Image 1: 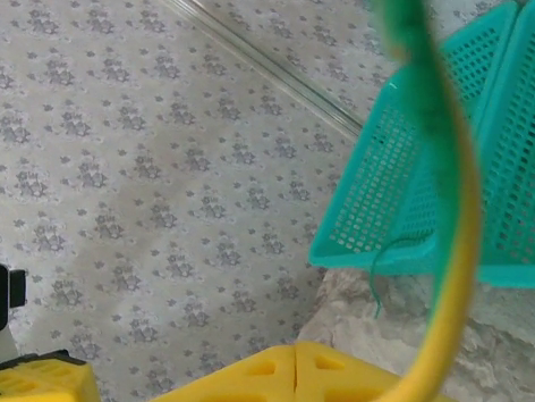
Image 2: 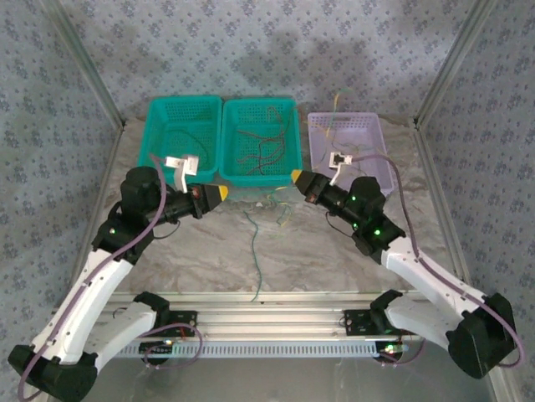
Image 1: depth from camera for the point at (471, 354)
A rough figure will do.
Maybe 17 in.
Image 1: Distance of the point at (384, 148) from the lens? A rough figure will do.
Maybe 27 in.
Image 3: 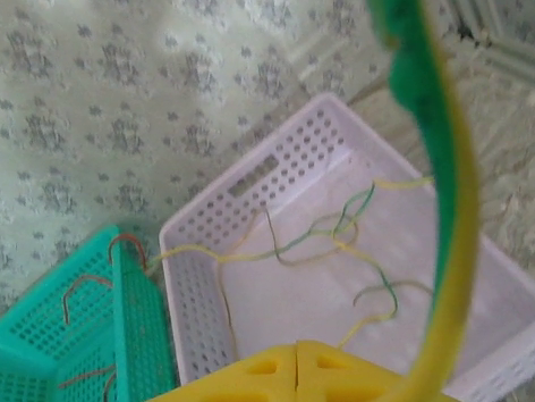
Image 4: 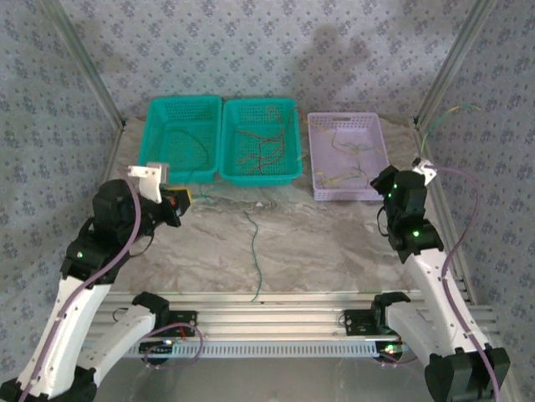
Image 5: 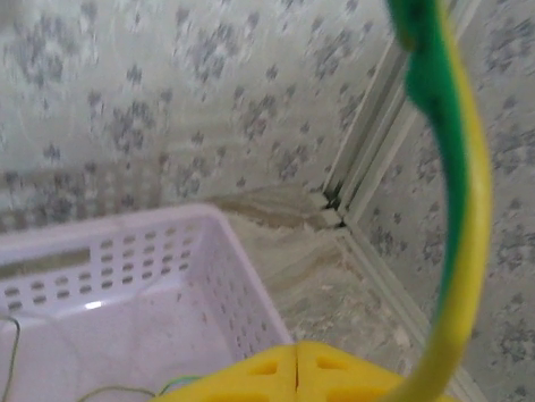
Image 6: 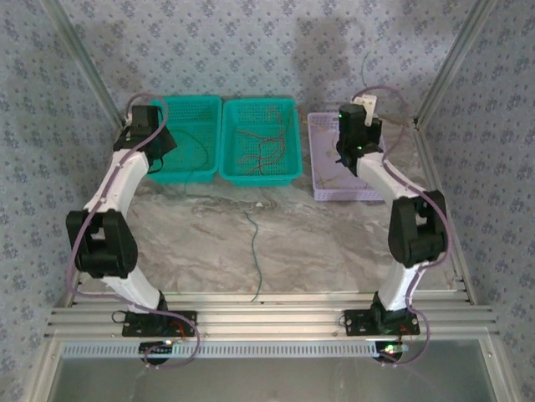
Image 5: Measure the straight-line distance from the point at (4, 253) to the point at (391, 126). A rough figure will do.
The distance is about 14 in.
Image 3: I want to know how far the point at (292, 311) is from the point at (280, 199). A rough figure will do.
Looks like 6 in.
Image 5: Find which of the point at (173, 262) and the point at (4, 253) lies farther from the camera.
That would be the point at (173, 262).
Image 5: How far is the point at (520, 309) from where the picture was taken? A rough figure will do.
Its depth is about 15 in.
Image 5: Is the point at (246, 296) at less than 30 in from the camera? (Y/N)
Y.
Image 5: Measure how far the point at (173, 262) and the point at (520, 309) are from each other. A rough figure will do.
Straight line: 12 in.
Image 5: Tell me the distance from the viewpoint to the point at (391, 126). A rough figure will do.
It's roughly 18 in from the lens.
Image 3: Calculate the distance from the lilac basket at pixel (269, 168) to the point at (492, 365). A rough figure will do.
Straight line: 13 in.
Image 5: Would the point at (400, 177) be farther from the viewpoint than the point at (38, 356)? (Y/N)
Y.
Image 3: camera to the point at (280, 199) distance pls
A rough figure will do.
The point at (280, 199) sits about 21 in away.
